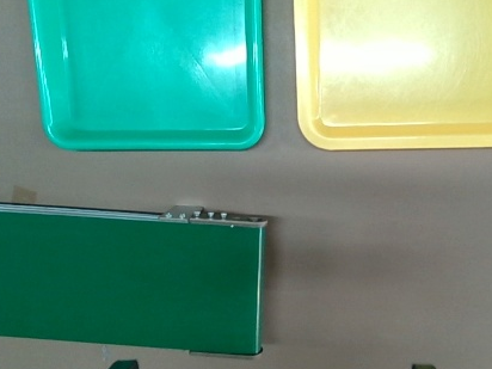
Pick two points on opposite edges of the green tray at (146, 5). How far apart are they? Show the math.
Physical span ≈ 24.8 cm
Opposite edges: (33, 34), (260, 32)
Apparent span = √((260 - 33)² + (34 - 32)²) = 227 px
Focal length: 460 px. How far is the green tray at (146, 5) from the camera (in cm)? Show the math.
Depth = focal length · physical span / apparent span = 460 · 24.8 / 227 = 50.3 cm
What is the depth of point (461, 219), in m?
0.547
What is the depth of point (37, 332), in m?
0.524
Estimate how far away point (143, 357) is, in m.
0.606
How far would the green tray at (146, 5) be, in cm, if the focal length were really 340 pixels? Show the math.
Depth = focal length · physical span / apparent span = 340 · 24.8 / 227 = 37.1 cm
